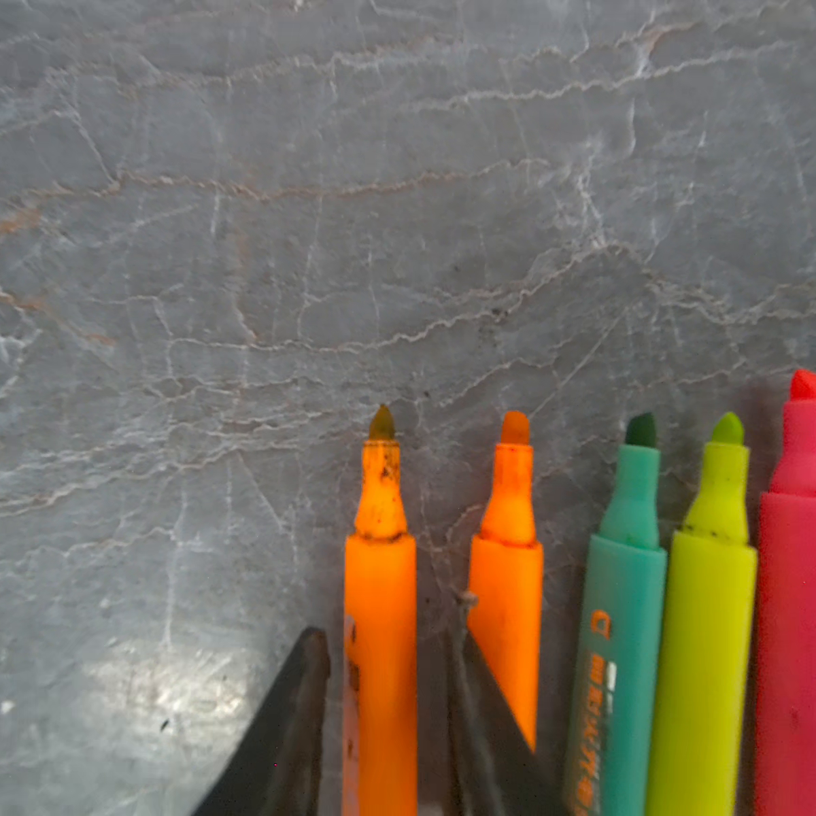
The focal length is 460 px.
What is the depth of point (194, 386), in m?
0.109
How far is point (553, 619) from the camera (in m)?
0.106
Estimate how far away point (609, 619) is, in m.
0.095
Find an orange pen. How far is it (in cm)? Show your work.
Location: (379, 600)
Edge pixels: (344, 610), (416, 610)
Size in pixels = 416 − 344 = 72 px
True size ≈ 1.5 cm
Depth = focal length × true size ÷ size in pixels = 460 × 1.5 ÷ 72 = 9.6 cm
